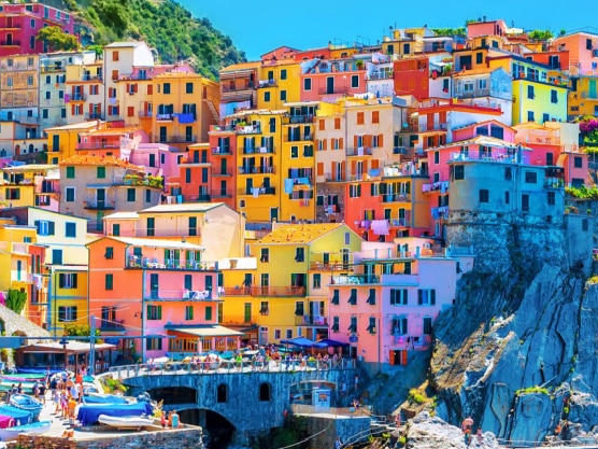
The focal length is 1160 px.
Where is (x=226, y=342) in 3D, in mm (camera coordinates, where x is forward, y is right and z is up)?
(72334, -4259, -7230)

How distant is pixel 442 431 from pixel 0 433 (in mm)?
22197

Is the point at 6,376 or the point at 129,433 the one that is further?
the point at 6,376

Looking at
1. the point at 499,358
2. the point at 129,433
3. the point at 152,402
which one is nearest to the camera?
the point at 129,433

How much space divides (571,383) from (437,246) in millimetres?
13724

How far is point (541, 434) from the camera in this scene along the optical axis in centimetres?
6717

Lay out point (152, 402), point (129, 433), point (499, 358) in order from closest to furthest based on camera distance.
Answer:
point (129, 433) < point (152, 402) < point (499, 358)

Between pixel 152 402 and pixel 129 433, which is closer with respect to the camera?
pixel 129 433

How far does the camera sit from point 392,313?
2824 inches

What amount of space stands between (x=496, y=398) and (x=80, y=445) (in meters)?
29.7

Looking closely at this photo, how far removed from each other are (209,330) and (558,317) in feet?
70.6

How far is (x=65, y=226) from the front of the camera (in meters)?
78.7

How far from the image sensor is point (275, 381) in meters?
65.4

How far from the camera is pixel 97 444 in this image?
149 feet

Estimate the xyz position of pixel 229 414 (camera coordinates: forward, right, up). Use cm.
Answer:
(6374, -361, -1020)

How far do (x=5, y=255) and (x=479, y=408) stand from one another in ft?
92.4

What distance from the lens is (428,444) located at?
57.6m

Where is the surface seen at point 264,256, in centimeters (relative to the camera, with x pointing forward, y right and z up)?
(7653, -211, -212)

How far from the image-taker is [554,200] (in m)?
76.8

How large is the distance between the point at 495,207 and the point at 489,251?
2.92 m

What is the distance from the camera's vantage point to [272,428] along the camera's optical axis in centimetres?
6491

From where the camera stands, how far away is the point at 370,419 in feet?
210

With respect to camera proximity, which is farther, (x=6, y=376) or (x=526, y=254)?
(x=526, y=254)
